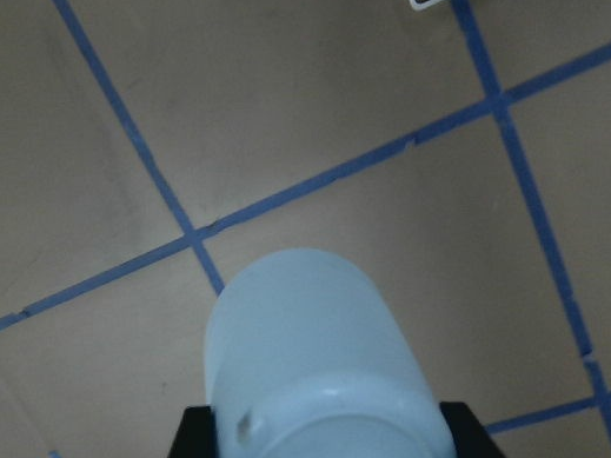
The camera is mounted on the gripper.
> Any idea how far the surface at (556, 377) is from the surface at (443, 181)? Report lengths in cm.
My estimate is 17.4 cm.
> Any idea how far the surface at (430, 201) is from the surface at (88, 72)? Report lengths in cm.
My estimate is 26.2 cm.
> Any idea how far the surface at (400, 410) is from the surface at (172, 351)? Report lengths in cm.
My estimate is 35.1 cm.
